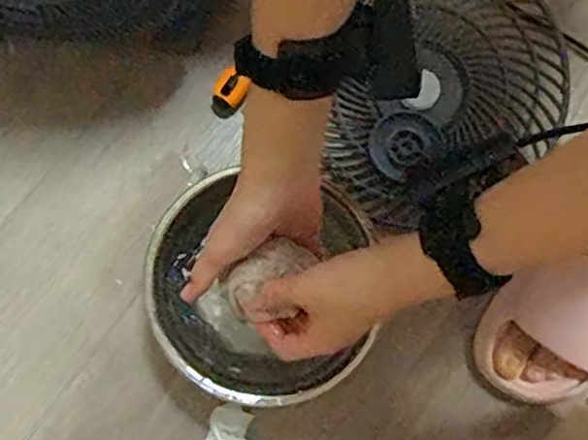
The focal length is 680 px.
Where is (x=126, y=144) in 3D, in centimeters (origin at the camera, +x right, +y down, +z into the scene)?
(-16.0, -7.2, 64.1)

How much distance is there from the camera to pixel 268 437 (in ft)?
1.993

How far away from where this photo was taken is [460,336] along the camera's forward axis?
63.1 centimetres

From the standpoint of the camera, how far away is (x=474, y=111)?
64.8cm

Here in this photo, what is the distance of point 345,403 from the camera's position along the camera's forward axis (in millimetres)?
623

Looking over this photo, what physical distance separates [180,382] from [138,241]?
0.135 metres

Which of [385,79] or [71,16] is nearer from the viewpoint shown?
[71,16]

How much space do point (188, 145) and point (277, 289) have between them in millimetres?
227

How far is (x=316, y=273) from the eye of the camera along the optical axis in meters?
0.434

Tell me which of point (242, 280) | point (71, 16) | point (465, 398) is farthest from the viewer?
point (465, 398)

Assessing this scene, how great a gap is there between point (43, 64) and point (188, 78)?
14.2cm

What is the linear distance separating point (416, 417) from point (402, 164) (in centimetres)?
23.3

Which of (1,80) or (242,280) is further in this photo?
(1,80)

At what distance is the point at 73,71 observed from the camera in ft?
2.127

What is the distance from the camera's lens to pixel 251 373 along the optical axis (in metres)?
0.548

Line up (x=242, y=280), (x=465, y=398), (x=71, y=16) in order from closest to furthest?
(x=242, y=280) → (x=71, y=16) → (x=465, y=398)

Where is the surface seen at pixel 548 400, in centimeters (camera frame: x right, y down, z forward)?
(22.3, 15.9, 60.9)

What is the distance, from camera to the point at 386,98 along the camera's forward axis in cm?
64.5

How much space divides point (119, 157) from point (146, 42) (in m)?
0.110

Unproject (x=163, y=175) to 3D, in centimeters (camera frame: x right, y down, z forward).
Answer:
(-12.4, -4.2, 64.0)

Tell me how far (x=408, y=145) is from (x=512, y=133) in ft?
0.315

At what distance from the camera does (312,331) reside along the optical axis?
45.8 cm
